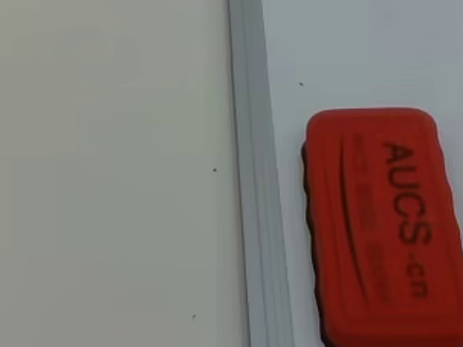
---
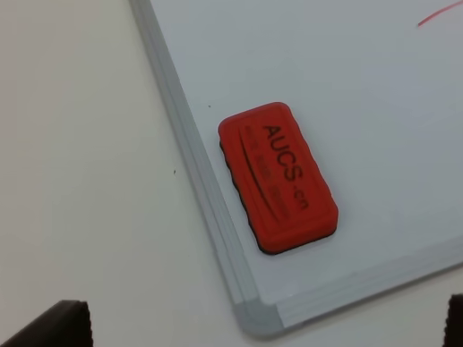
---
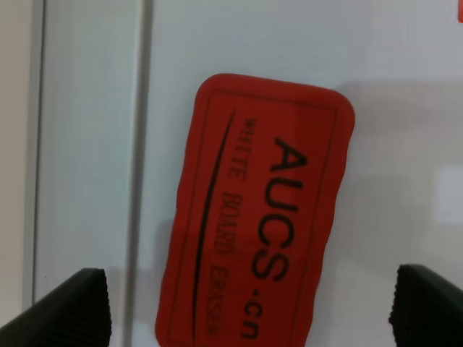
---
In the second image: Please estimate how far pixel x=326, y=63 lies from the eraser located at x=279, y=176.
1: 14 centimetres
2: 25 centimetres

1

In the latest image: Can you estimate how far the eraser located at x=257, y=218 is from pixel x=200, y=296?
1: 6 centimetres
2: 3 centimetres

2

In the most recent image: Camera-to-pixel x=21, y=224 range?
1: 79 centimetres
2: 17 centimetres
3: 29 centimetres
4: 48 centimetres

2

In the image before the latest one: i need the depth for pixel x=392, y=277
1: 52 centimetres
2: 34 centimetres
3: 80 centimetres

2

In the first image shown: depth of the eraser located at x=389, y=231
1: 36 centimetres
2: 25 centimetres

1

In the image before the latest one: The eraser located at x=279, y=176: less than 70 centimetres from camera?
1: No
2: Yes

2

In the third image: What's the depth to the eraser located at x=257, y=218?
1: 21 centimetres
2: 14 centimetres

2

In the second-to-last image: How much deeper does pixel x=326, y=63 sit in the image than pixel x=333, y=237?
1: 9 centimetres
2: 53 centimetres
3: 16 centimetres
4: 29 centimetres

1

